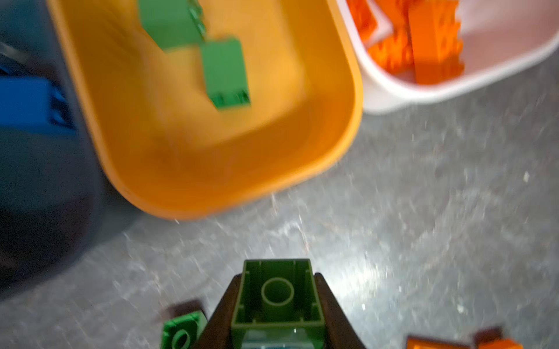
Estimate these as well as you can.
If the wrist camera were aimed at the orange plastic brick @ (389, 52), which way should it pan to aim at the small green lego @ (183, 329), left or right?
Options: left | right
left
Would shifting the small green lego @ (183, 329) to the right, in the camera's view, reduce its clearance from the orange plastic brick @ (389, 52)?
Options: no | yes
yes
Which has less clearance from the photo's top edge, the small green plastic brick @ (222, 53) or the small green lego @ (183, 329)?
Options: the small green plastic brick | the small green lego
the small green plastic brick
